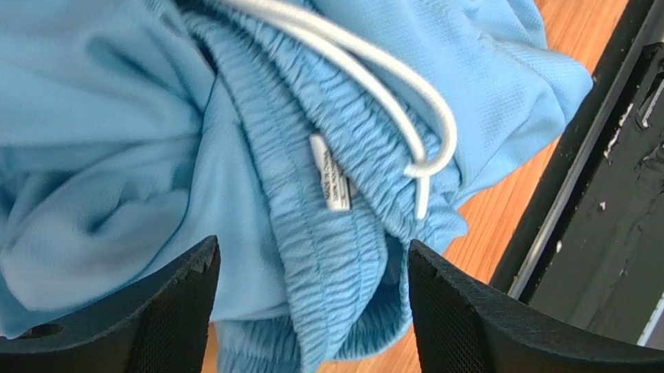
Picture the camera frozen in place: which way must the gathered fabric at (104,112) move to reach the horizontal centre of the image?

right

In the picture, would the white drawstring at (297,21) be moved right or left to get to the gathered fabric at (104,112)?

left

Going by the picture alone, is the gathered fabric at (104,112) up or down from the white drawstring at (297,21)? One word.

down

